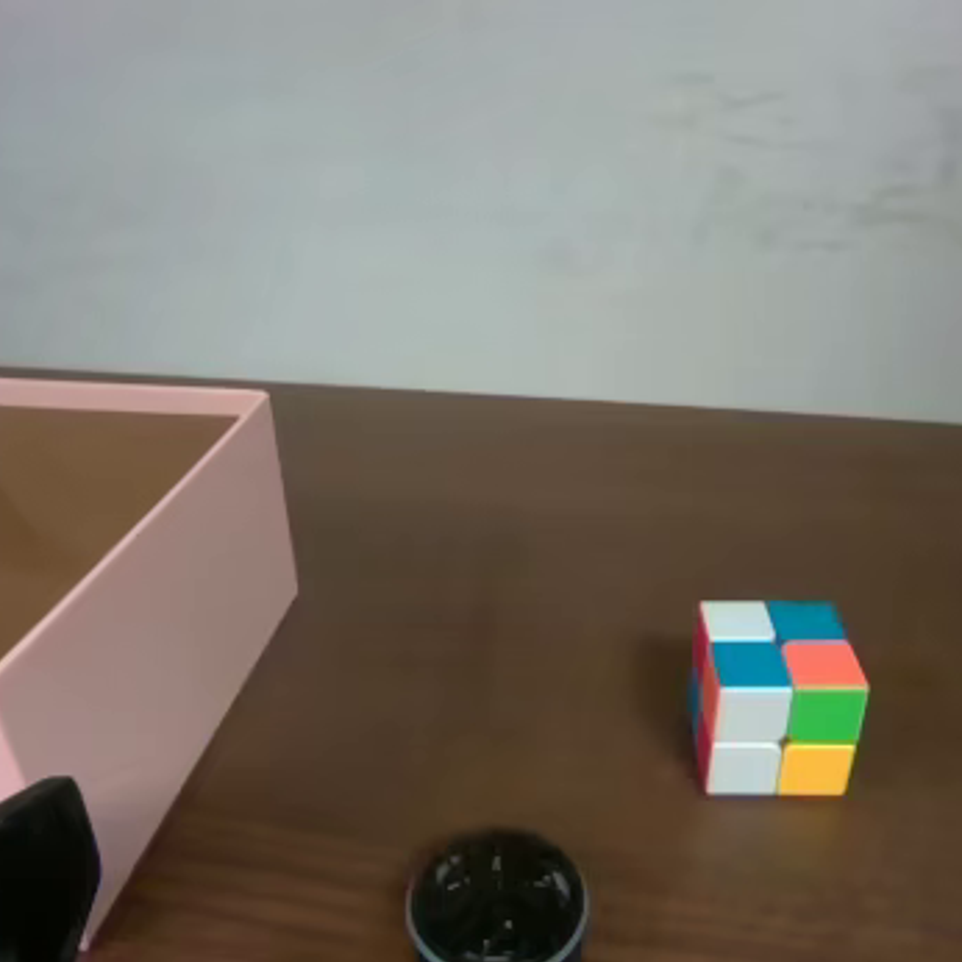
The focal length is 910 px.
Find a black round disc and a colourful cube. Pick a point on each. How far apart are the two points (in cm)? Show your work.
Black round disc: pixel (493, 910), depth ≈ 25.8 cm
Colourful cube: pixel (779, 699), depth ≈ 29.8 cm
Gap across the image ≈ 10.6 cm
Depth gap = 29.8 − 25.8 = 4.0 cm
Total distance = √(gap across the image² + depth gap²) = √(10.6² + 4.0²) = 11.3 cm
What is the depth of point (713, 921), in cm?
27.7
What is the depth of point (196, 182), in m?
0.60
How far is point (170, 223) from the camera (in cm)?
62.2
